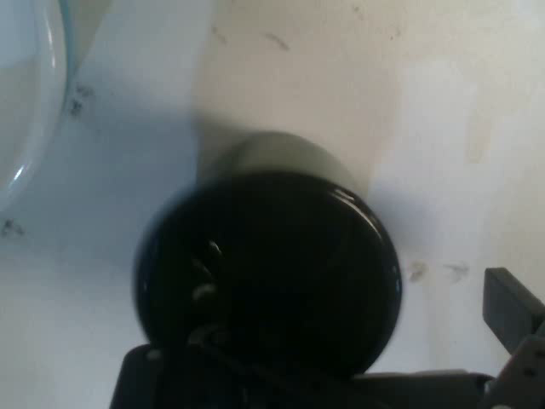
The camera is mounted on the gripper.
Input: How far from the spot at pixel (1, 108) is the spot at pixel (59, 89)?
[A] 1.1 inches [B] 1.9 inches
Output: [A]
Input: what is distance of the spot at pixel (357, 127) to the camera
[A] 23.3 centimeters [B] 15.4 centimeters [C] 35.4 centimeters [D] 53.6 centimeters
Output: [A]
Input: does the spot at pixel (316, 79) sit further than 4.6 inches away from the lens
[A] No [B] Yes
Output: [B]
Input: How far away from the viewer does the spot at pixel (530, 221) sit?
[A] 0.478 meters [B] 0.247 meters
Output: [B]
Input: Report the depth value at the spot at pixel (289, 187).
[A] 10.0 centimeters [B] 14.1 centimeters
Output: [B]
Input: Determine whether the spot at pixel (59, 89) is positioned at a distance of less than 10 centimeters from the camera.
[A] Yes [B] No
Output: [B]
